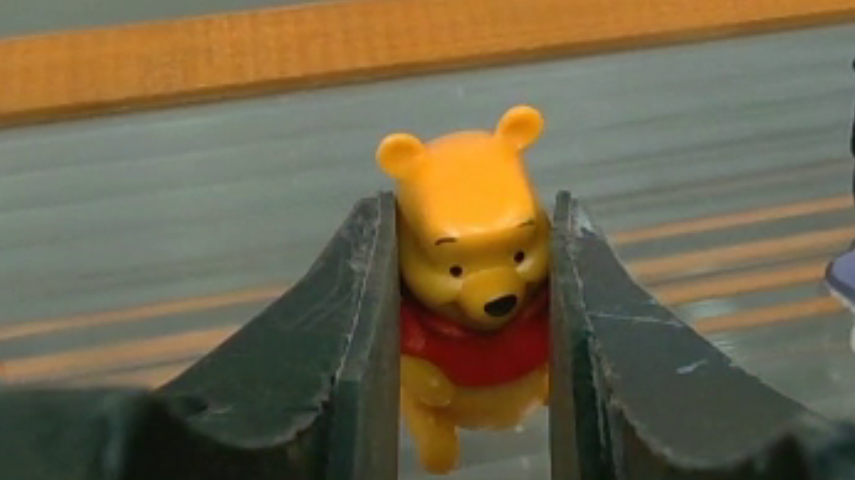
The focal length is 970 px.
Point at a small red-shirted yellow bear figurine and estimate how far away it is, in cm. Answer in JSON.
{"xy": [473, 221], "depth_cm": 12.8}
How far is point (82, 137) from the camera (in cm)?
21.6
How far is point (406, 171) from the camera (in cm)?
13.6
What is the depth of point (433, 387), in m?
0.139
